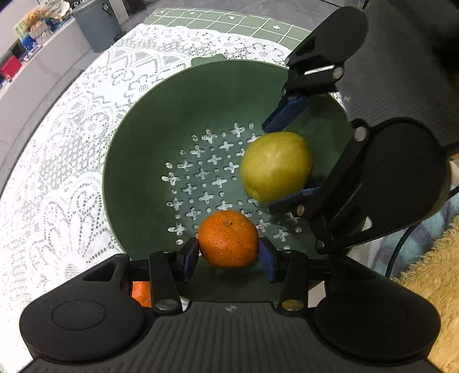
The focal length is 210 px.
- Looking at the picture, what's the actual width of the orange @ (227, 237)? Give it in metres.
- 0.04m
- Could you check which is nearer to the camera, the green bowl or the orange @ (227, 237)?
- the orange
